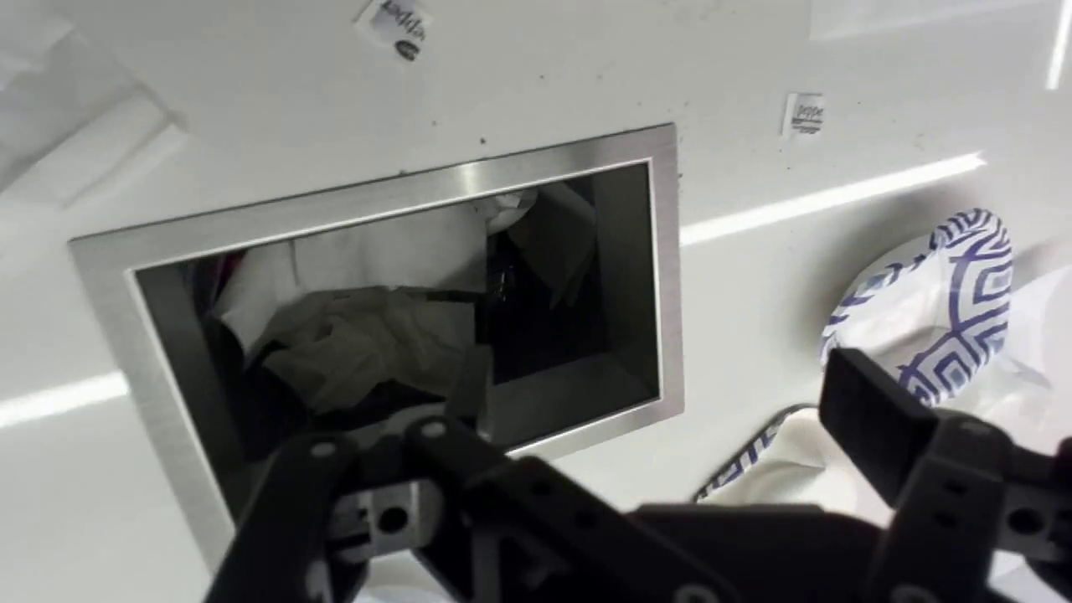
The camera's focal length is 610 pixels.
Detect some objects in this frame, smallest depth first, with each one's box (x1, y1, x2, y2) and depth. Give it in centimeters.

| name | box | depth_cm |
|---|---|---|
| white paper sheet | [0, 0, 177, 227] | 23.6 |
| blue patterned paper bowl | [821, 209, 1013, 406] | 42.7 |
| white paper sheet | [214, 203, 487, 353] | 50.6 |
| crumpled white napkin | [263, 288, 475, 413] | 52.3 |
| white paper sheet | [507, 183, 597, 307] | 62.3 |

